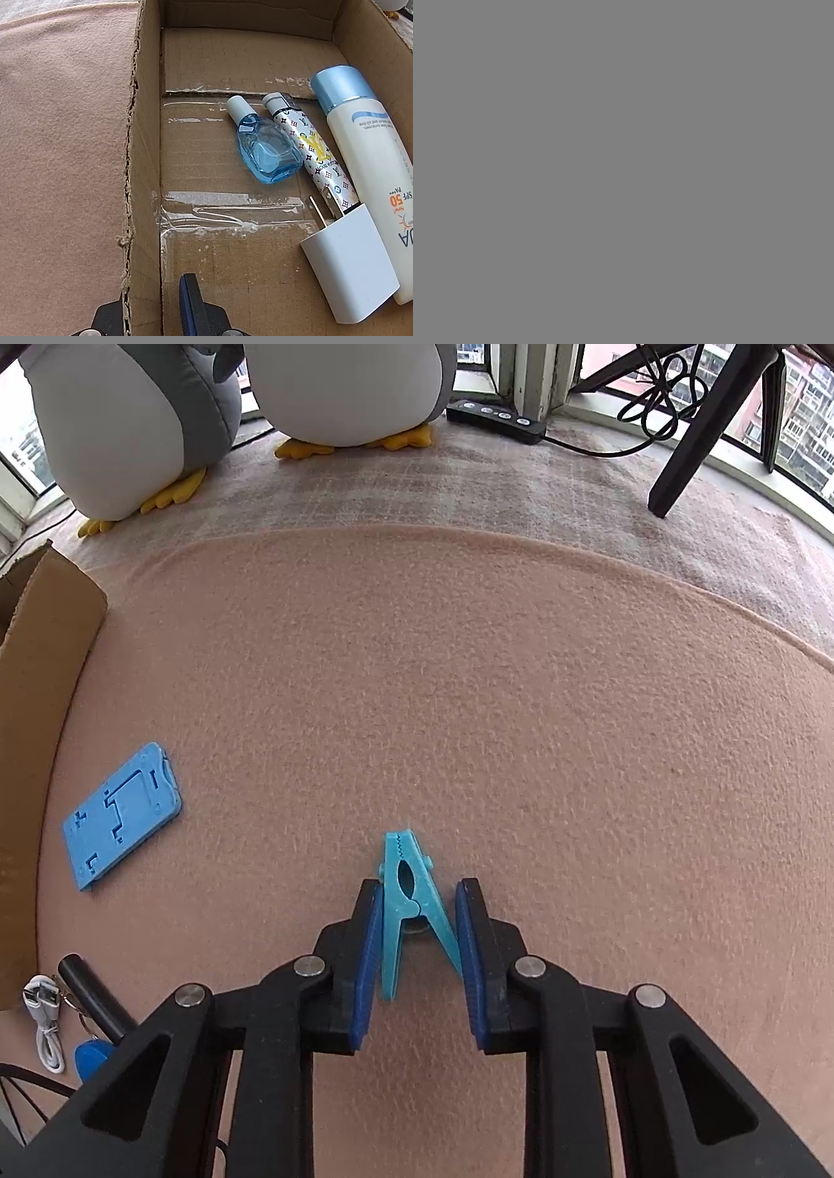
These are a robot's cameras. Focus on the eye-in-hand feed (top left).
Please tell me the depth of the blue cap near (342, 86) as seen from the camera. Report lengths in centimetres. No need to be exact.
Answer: Approx. 16 cm.
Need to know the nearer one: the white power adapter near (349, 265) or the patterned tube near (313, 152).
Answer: The white power adapter.
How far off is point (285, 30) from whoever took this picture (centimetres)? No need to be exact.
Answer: Approx. 23 cm.
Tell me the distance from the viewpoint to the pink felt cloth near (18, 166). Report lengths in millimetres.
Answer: Approx. 153 mm.
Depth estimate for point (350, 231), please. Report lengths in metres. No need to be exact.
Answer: Approx. 0.12 m.
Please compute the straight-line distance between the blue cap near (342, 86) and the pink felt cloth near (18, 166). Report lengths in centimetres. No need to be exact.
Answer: Approx. 21 cm.
